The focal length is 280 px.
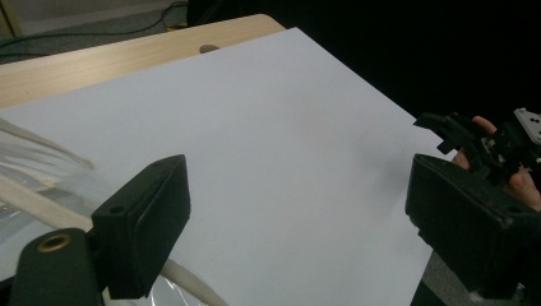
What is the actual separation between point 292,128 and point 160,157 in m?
0.215

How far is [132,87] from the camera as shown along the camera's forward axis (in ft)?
1.334

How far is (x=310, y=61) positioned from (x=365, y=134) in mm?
211

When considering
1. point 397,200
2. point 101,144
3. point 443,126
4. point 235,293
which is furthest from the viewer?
point 397,200

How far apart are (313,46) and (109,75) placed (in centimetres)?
43.9

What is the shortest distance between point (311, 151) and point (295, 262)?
7.18 inches

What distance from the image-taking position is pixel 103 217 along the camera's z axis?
0.062 m

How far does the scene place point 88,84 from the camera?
40.6 cm

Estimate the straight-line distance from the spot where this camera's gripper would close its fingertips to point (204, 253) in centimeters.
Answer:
22.9

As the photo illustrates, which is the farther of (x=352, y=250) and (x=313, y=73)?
(x=313, y=73)

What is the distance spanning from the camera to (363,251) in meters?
0.365

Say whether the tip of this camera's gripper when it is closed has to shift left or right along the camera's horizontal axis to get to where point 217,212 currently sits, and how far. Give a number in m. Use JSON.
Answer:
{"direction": "left", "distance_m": 0.074}

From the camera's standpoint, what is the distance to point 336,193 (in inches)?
16.16

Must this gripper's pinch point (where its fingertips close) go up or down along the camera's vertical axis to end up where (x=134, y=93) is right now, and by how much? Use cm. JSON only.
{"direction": "up", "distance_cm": 9.4}

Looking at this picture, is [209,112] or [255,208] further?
[209,112]

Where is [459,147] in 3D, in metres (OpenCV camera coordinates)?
(0.274, -0.009, 0.398)

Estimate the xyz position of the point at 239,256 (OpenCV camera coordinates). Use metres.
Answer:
(-0.036, 0.117, 0.311)

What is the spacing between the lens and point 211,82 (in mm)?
469

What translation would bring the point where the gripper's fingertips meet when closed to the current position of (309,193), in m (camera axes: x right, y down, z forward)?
(0.045, 0.050, 0.281)

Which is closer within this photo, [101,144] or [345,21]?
[101,144]

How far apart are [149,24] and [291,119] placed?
152.1cm

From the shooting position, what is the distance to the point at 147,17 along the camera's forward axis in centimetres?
164.2

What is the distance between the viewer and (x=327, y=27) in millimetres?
1016

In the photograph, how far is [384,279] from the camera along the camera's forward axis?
0.351m

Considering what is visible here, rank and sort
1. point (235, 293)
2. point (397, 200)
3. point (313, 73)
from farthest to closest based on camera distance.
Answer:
1. point (313, 73)
2. point (397, 200)
3. point (235, 293)

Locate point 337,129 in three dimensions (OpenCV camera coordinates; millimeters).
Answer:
(120, -43, 500)

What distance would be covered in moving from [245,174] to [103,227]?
0.318 m
